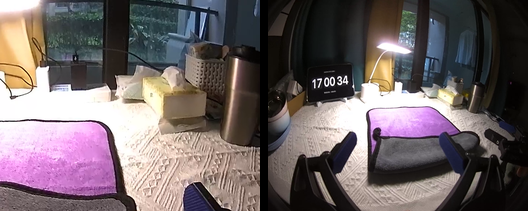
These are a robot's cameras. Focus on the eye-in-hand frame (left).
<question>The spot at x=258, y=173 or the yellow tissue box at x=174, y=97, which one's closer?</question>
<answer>The spot at x=258, y=173.</answer>
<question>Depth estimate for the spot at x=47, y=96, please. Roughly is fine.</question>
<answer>0.50 metres.</answer>
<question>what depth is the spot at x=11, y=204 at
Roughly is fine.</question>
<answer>0.20 metres.</answer>
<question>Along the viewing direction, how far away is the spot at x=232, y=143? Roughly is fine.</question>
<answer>0.38 metres.</answer>
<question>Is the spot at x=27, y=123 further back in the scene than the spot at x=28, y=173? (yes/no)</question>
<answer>Yes.</answer>
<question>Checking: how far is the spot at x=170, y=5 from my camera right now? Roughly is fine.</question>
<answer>2.07 metres.</answer>
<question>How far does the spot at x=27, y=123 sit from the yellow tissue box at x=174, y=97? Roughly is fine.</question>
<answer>0.28 metres.</answer>
